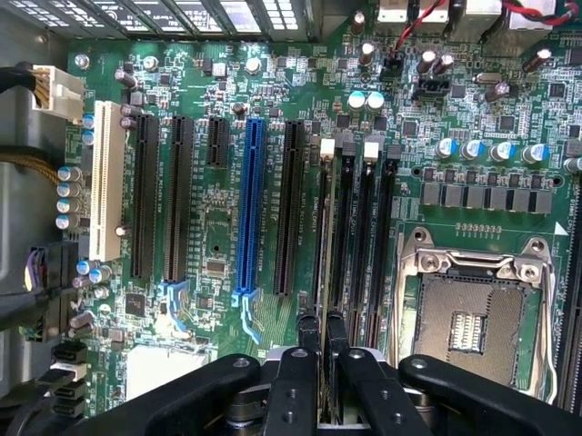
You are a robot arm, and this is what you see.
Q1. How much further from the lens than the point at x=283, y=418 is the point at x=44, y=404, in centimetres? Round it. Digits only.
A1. 14

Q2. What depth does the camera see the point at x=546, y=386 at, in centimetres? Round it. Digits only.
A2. 18

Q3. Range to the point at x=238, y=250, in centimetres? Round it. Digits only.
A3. 19

